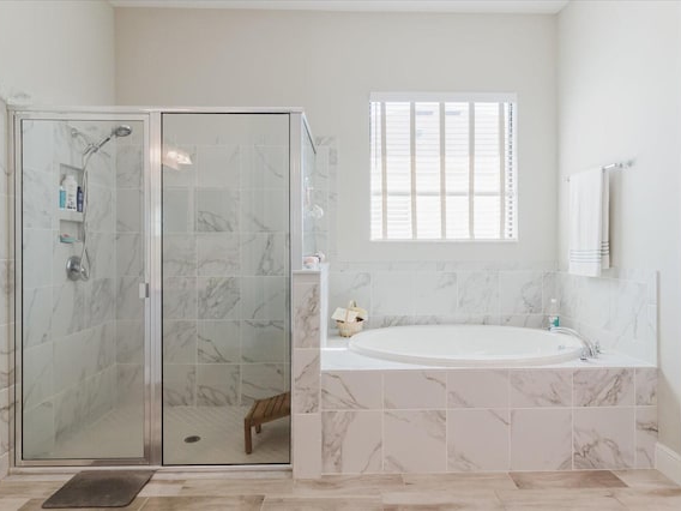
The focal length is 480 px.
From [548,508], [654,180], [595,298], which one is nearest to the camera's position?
[548,508]

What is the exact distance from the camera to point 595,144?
118 inches

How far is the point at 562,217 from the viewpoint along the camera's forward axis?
136 inches

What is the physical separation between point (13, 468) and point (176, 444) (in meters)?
0.79

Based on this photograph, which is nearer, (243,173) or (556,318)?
(243,173)

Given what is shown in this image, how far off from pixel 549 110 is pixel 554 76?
258 mm

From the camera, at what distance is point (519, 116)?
3531 millimetres

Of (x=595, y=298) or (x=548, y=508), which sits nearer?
(x=548, y=508)

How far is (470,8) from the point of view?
136 inches

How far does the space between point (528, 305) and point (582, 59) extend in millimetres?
1719

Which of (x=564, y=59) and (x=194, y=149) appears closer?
(x=194, y=149)

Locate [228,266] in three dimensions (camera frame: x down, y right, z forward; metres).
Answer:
(0.06, -0.57, 2.47)

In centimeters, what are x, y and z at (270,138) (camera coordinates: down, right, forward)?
(-59, -35, 244)

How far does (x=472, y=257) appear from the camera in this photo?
3.54 m

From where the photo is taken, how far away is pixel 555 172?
354cm

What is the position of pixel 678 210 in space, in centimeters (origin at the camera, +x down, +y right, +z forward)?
(-21, 158, 223)

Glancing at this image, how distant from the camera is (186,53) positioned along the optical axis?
11.5 feet

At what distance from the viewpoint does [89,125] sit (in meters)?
2.47

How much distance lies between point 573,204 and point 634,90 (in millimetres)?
753

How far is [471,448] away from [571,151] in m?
2.14

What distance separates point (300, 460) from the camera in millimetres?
2338

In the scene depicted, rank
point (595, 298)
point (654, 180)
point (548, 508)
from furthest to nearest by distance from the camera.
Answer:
point (595, 298)
point (654, 180)
point (548, 508)

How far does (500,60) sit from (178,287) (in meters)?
2.76
